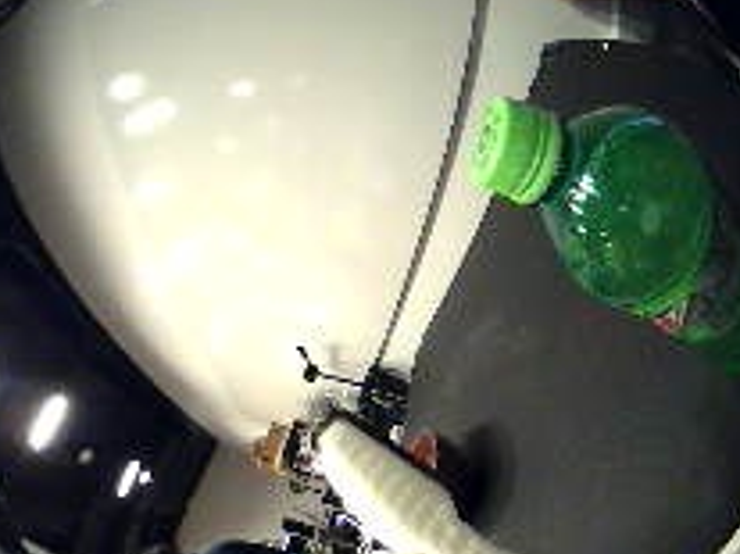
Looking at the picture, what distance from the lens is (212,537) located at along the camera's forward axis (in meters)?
3.329

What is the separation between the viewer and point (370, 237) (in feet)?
3.089

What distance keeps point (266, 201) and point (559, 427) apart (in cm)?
98.8

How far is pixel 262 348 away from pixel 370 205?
47.78 inches

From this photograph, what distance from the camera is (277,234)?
1.012m

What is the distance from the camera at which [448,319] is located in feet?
2.879

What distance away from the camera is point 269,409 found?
2.339 metres

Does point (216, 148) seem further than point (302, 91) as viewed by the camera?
Yes

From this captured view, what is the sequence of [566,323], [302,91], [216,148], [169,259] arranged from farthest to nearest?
[169,259], [216,148], [302,91], [566,323]

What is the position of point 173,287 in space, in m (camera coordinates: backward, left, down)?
(-1.409, 1.189, 0.032)

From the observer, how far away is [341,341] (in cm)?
136.4

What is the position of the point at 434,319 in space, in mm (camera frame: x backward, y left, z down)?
(-1070, -255, 163)

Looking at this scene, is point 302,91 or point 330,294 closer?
point 302,91

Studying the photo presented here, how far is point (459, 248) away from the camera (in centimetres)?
89.1

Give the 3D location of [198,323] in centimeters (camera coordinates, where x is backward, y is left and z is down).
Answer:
(-160.2, 115.2, 29.0)

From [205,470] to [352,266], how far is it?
21.203 ft

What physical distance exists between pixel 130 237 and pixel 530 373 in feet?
6.157

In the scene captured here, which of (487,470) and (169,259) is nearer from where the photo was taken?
(487,470)

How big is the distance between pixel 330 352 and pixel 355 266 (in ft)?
2.074

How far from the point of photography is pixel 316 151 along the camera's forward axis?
77.8 centimetres

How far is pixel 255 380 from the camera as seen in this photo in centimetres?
195.1

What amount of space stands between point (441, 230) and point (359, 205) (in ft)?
0.879

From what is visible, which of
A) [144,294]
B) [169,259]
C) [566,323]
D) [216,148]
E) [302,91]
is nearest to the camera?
[566,323]
